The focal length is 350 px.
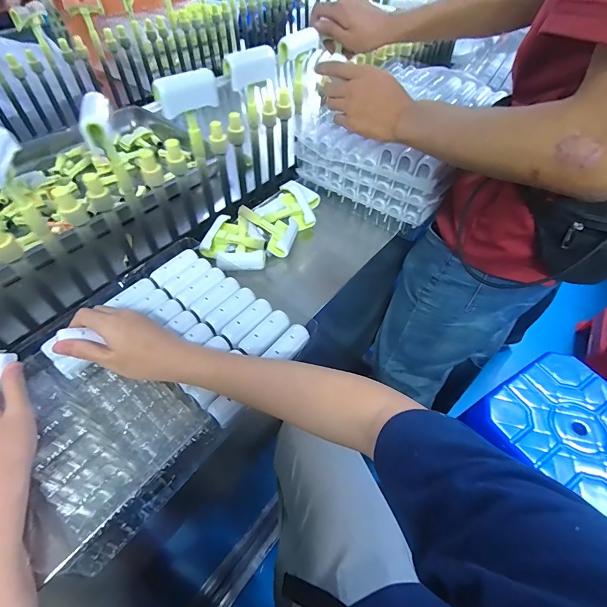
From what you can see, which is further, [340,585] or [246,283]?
[246,283]

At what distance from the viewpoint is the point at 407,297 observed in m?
0.753

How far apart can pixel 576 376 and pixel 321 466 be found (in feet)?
1.855

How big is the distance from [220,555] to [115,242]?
871 mm

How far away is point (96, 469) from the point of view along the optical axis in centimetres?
37.7

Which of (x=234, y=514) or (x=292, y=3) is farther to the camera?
(x=292, y=3)

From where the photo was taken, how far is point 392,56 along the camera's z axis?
0.762 m

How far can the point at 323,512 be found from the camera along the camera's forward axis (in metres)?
0.508

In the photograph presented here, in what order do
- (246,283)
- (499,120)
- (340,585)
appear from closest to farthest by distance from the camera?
1. (499,120)
2. (340,585)
3. (246,283)

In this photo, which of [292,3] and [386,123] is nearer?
[386,123]

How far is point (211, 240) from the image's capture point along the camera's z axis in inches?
22.66

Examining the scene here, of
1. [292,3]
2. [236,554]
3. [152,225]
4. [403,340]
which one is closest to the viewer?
[152,225]

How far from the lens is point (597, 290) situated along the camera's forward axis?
4.725ft

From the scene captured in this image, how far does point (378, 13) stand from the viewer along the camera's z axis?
22.44 inches

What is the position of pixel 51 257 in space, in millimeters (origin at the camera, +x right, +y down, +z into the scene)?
(-410, -75, 570)

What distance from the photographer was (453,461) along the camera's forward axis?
23.1cm

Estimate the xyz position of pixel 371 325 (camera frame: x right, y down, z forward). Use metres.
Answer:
(0.178, 0.059, 0.919)

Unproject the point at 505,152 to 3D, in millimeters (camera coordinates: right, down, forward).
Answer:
(206, -154, 357)

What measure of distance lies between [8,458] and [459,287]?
65.5 centimetres

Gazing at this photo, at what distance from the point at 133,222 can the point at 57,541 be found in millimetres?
488

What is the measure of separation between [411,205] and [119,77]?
0.903 meters

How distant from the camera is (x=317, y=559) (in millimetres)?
470

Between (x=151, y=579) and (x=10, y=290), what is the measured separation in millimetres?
498
